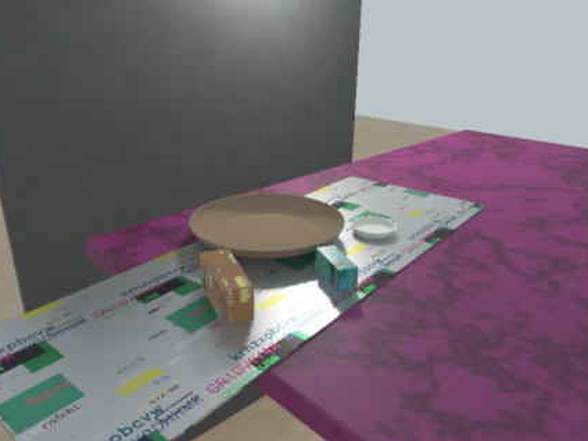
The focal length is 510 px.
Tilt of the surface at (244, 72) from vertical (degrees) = 0
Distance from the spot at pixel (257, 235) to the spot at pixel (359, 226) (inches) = 6
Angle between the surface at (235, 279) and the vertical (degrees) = 90
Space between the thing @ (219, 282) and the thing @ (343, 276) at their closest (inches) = 4
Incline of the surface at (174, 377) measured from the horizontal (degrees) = 0
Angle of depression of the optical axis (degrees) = 22
